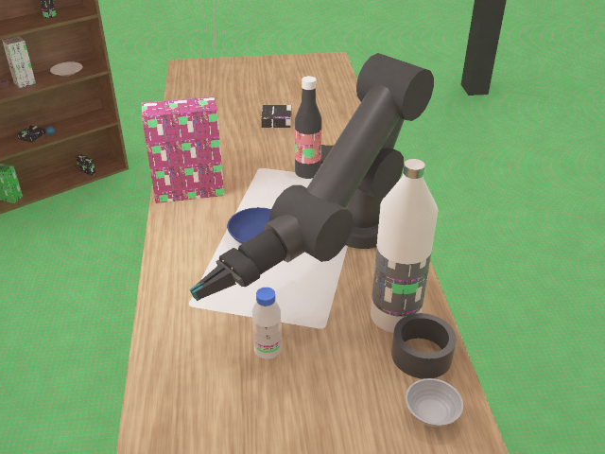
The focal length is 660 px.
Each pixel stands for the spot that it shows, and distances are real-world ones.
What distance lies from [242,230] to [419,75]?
465 millimetres

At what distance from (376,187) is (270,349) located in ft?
1.191

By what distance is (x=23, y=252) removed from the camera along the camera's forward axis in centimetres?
275.2

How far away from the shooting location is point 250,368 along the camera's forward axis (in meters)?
1.064

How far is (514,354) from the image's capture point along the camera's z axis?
232.3cm

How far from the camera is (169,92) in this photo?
6.112ft

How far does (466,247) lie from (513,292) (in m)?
0.306

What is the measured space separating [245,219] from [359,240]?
0.243 metres

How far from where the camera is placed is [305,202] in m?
1.079

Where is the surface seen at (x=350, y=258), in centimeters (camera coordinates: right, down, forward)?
(9.3, 6.2, 128.5)

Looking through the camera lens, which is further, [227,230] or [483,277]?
[483,277]

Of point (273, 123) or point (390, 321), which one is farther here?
point (273, 123)

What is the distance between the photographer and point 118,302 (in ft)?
8.255

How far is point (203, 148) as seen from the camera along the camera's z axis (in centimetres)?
137.2

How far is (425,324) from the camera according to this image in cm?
109.9

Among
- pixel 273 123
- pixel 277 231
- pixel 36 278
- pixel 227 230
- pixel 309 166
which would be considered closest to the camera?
pixel 277 231

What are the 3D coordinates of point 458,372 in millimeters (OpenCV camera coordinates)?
(249, 233, 1062)
